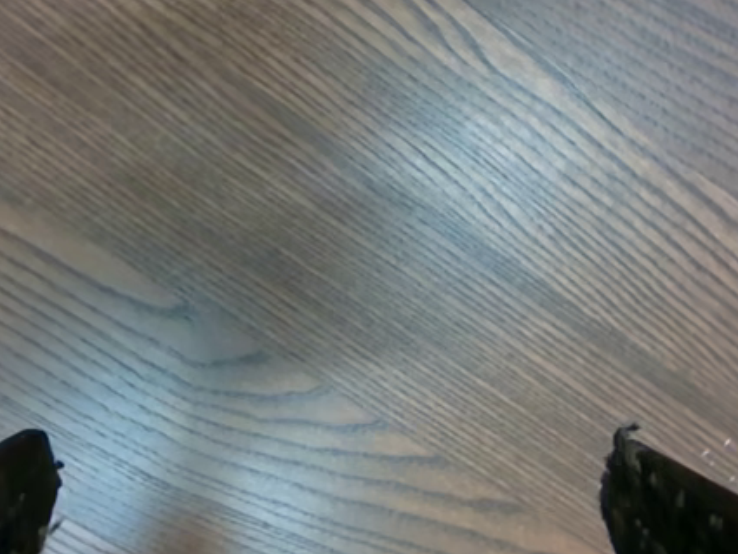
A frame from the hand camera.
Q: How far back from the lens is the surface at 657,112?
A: 23.4 centimetres
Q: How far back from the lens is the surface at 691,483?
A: 7.8 centimetres
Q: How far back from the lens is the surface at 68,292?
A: 23.0 centimetres
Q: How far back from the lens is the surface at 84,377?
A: 24.0 centimetres
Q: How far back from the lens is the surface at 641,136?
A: 23.5 centimetres
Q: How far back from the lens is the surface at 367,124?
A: 22.5 centimetres
